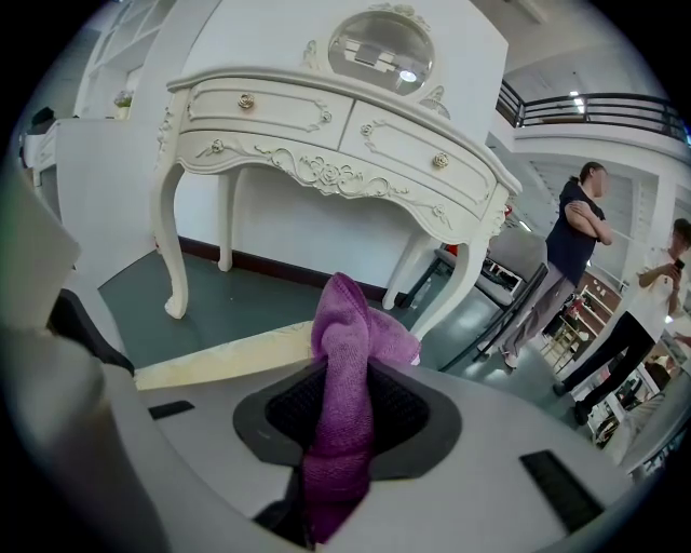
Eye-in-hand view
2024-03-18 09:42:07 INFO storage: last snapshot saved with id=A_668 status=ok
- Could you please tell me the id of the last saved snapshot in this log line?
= The id of the last saved snapshot is A_668.
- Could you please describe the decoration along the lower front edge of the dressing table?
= It has a raised, carved pattern of flowers and curling scrolls.
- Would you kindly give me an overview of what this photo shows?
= A fisheye view shows a gripper in a bright indoor space, facing an ornate piece of white furniture with a mirror above it. A piece of fabric is held in the gripper, and two people are standing off to the right. Chairs, shelves and an upper level with a railing can be seen in the background.
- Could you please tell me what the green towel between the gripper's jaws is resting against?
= The towel between the jaws is actually purple rather than green.
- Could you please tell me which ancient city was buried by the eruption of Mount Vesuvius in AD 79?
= Pompeii was buried by that eruption, along with nearby towns such as Herculaneum.
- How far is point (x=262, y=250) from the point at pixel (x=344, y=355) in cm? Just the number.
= 86.6
